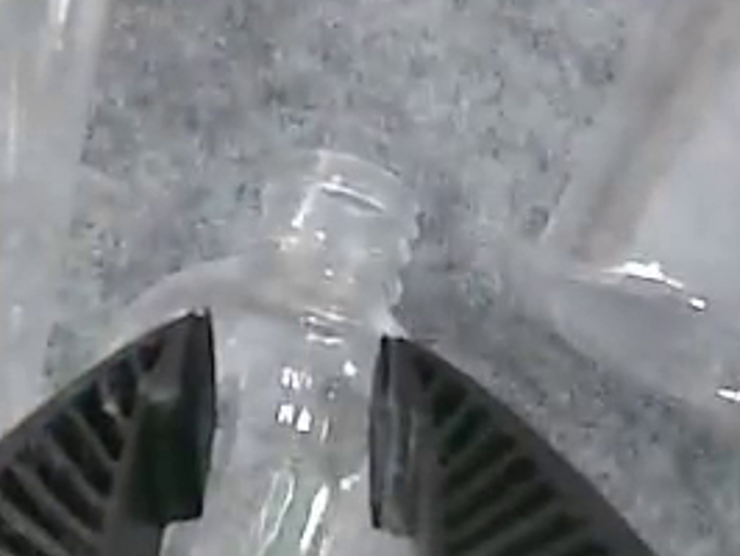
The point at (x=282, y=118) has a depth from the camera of 16.2 cm.
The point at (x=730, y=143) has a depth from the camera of 16.4 cm.
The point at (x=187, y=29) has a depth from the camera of 16.4 cm.
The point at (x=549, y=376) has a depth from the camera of 15.9 cm.
